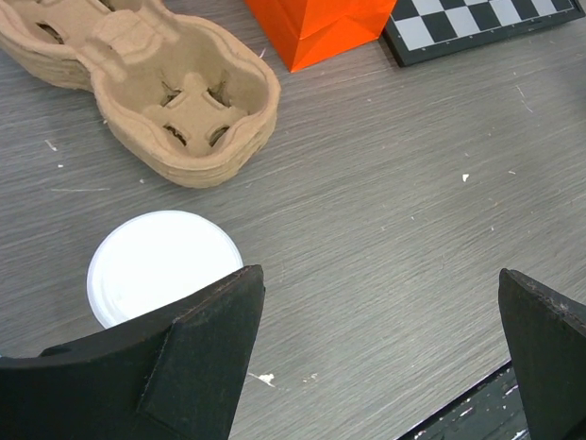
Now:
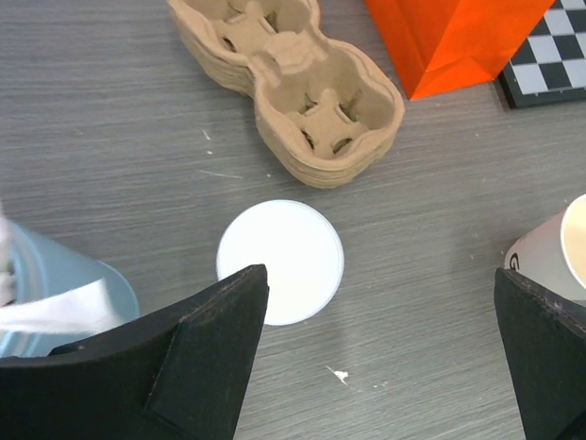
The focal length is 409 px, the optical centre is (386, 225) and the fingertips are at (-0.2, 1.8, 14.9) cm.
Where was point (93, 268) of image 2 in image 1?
out of view
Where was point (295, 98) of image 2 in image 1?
[151, 89]
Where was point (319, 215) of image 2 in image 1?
[204, 221]
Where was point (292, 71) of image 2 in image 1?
[137, 59]
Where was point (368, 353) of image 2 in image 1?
[291, 349]
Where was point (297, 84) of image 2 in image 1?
[148, 73]
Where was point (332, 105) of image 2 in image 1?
[199, 91]
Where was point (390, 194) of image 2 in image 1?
[286, 178]
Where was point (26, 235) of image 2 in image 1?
out of view
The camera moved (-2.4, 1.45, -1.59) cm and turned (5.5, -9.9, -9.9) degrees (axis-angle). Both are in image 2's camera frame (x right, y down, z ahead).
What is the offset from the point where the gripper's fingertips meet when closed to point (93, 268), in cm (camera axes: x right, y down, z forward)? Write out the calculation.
In image 1: out of view, so can't triangulate
Estimated depth ≈ 27.8 cm
Right of the camera ≈ -20.2 cm
Down from the camera ≈ 3.0 cm
From the fingertips = (right, down, depth) - fingertips = (-20.2, 3.0, 27.8) - (-0.2, 1.8, 14.9) = (-20.0, 1.2, 12.9) cm
Would the fingertips close on that exact spot? no
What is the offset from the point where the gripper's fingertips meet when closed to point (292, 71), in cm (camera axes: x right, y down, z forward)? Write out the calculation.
In image 1: (137, 59)
Lens distortion: small
Corrected for the turn = (137, 59) rotated by (-5.5, 9.9, 9.9) degrees = (256, 84)
Disparity in x = 256 - 292 = -36 px
Pixels from centre = 256 - 386 = -130 px
Depth = (focal length * move right - pixels from centre * move ahead) / disparity = (409 * (-2.4) - (-130) * (-1.59)) / (-36) = (-981.6 - 206.7) / (-36) = -1188.3 / (-36) = 33.0 cm
Right of the camera ≈ -7.7 cm
Down from the camera ≈ -12.6 cm
From the fingertips = (right, down, depth) - fingertips = (-7.7, -12.6, 33.0) - (-0.2, 1.8, 14.9) = (-7.5, -14.4, 18.1) cm
Would the fingertips close on that exact spot? no
